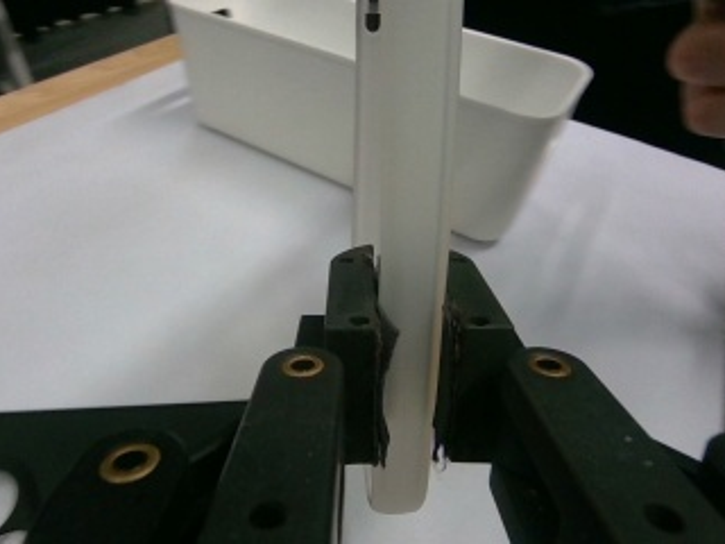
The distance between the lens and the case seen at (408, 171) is 7 centimeters.
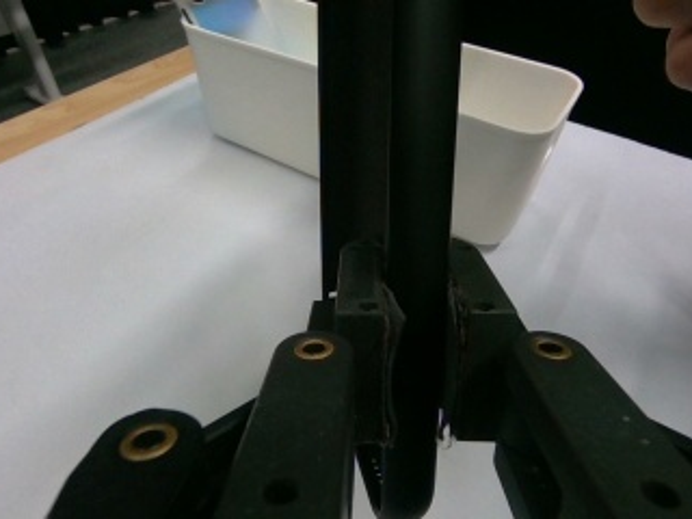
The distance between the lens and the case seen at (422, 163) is 8 centimeters.
